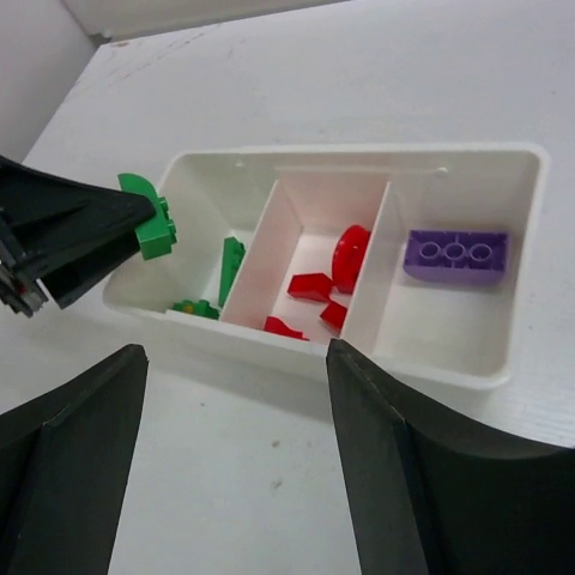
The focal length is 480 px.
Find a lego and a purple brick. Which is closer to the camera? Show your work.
Lego: pixel (156, 234), depth ≈ 28.0 cm
Purple brick: pixel (470, 258), depth ≈ 30.9 cm
Compare the depths: 28.0 < 30.9
Closer to the camera: lego
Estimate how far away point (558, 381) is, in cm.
27.8
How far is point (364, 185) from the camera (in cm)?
32.4
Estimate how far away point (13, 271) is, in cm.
23.5
